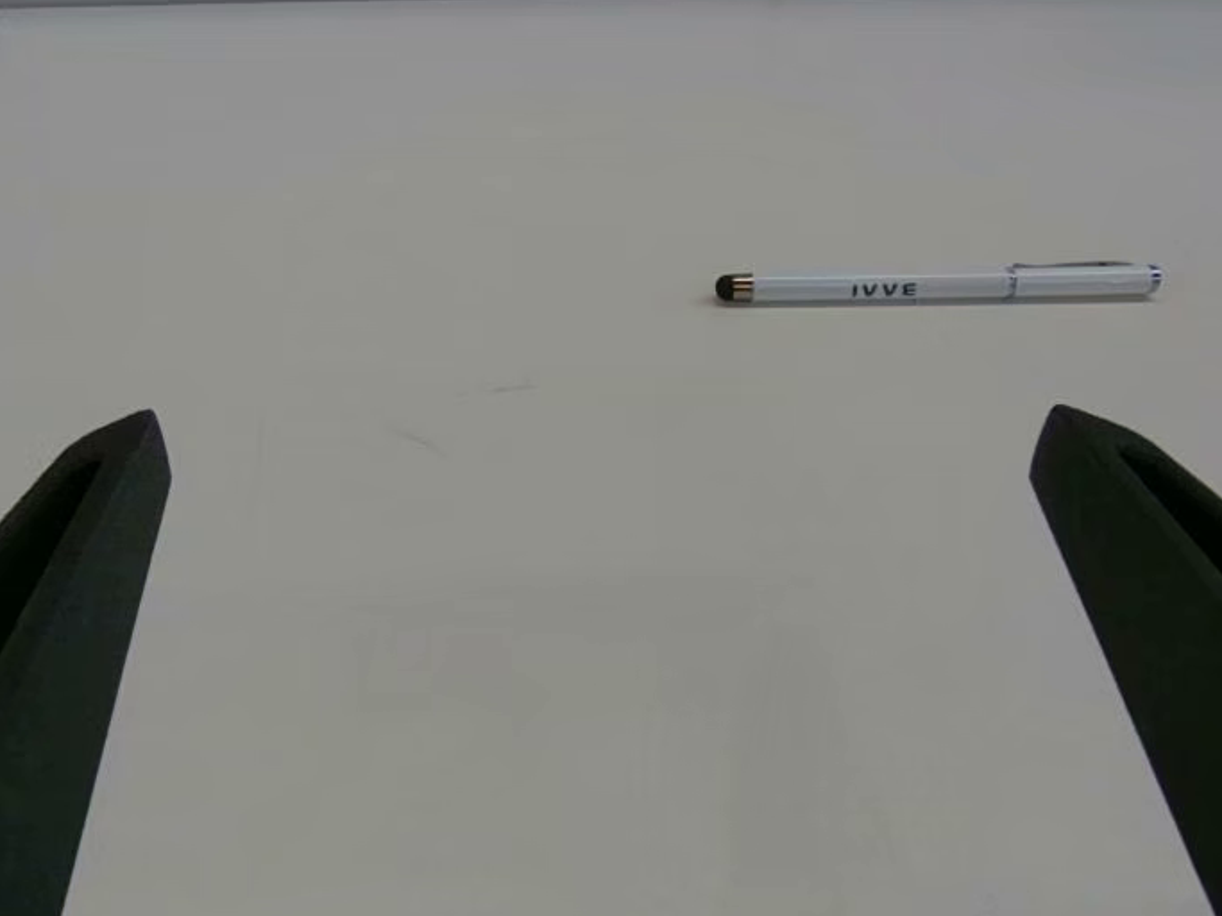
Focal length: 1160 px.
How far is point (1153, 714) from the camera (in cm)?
9.9
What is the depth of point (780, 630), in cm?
26.3
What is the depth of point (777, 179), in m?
0.434
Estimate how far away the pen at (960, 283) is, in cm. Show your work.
Actual span: about 14.1 cm
Endpoints: (716, 291), (1161, 277)
Span in pixels = sqrt((1161 - 716)^2 + (291 - 277)^2) = 445 px
Depth = focal length * actual span / span in pixels = 1160 * 14.1 / 445 = 36.8 cm
